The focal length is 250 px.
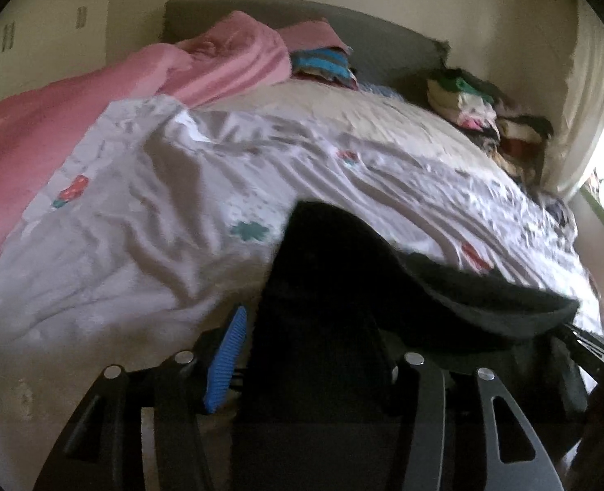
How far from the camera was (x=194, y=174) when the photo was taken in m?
0.261

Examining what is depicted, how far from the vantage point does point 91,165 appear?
281 mm

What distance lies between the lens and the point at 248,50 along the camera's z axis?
71.9cm

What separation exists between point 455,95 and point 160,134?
163.1 cm

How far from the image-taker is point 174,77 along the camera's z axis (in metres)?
0.518

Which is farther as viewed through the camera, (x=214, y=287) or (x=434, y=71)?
(x=434, y=71)

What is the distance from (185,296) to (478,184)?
23.44 inches

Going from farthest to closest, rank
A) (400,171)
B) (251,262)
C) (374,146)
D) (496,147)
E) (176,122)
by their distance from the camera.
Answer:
(496,147), (374,146), (400,171), (176,122), (251,262)

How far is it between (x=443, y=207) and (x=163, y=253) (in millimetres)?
387

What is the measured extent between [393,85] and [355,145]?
146.7 centimetres

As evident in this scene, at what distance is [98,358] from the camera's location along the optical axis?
11.7 centimetres

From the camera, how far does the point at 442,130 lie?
3.215ft

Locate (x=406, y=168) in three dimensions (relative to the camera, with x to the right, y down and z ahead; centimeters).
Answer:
(20.0, -14.7, 43.7)

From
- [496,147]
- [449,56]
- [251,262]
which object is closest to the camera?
[251,262]

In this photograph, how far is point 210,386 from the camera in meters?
0.064

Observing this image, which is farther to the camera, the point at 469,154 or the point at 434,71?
the point at 434,71

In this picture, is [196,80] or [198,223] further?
[196,80]

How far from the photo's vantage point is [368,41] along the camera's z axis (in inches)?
50.08

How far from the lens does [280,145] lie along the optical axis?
348mm

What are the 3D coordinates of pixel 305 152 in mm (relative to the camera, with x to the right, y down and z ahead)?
(5, -137, 355)

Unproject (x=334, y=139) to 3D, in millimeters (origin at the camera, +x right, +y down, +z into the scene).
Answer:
(63, -205, 458)

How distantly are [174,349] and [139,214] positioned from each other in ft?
0.545

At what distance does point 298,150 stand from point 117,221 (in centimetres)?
25.9
